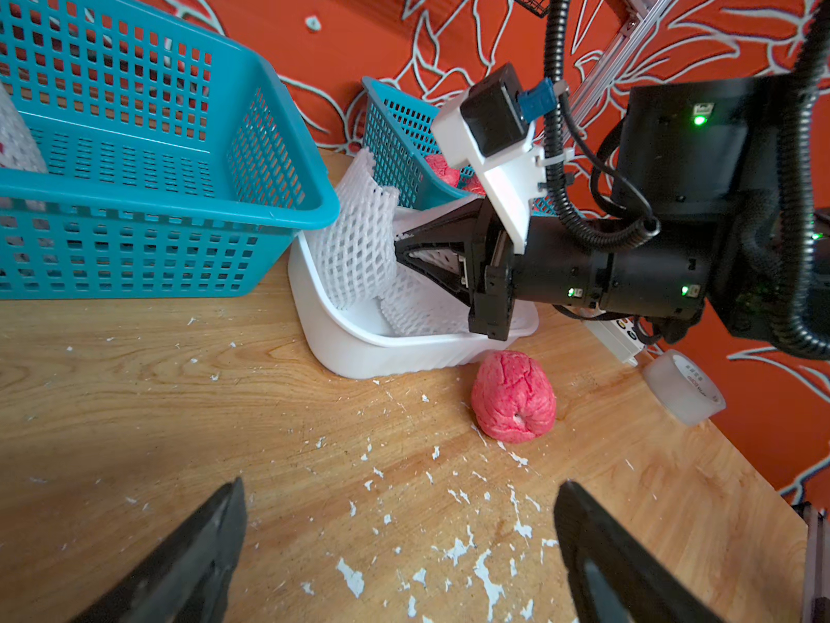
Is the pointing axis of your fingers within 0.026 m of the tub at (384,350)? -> no
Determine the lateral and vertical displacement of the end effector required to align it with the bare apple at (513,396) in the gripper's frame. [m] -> right 0.088 m and down 0.101 m
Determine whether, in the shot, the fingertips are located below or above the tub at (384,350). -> below
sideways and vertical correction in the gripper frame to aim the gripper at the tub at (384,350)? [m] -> left 0.013 m and down 0.052 m
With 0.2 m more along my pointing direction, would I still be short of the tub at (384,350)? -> no
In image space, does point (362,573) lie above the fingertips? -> no
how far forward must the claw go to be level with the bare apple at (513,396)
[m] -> ~0.154 m
